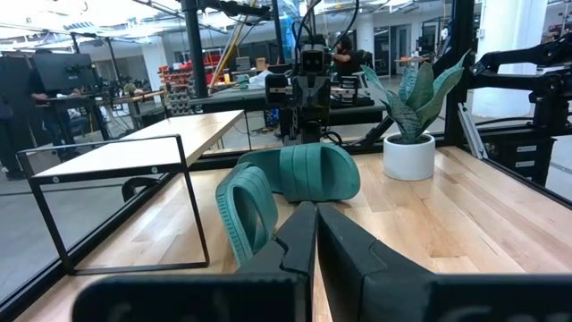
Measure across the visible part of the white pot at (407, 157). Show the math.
Physical size ≈ 8.8 cm
Edges: (383, 157), (433, 157)
Apparent size = 433 - 383 = 50 px
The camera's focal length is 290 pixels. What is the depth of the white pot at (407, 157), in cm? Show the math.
Depth = focal length × physical size / apparent size = 290 × 8.8 / 50 = 51.0 cm
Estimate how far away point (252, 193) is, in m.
0.350
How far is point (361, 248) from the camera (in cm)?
6.9
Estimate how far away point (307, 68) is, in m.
0.517
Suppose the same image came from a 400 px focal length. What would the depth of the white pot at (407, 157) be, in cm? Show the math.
Depth = focal length × physical size / apparent size = 400 × 8.8 / 50 = 70.4 cm
